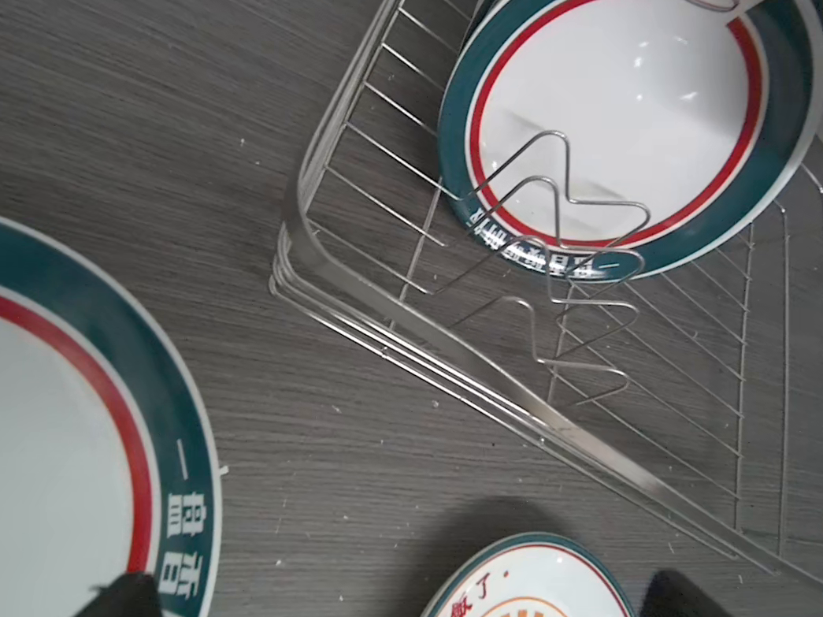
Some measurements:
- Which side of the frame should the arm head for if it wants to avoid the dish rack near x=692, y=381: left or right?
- Left
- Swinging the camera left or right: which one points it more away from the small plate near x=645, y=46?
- Left
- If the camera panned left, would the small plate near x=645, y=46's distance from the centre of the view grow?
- Yes
